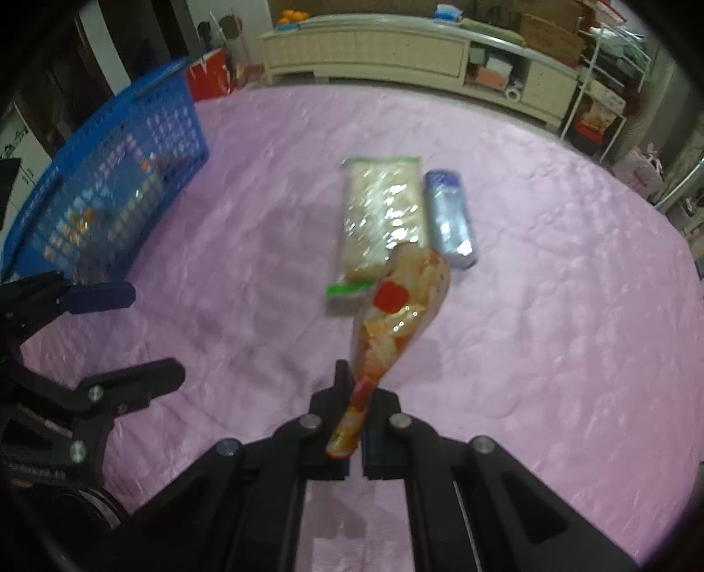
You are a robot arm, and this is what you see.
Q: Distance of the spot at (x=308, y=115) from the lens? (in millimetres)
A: The depth is 272 millimetres.
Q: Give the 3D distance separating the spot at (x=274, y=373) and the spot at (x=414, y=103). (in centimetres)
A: 35 centimetres or so.
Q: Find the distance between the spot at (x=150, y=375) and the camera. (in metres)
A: It's 0.08 metres away.
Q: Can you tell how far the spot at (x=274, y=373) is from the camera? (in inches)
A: Around 6 inches.
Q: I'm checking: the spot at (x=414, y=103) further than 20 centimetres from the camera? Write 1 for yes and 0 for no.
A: 1
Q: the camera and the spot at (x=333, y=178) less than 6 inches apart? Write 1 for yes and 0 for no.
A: 0
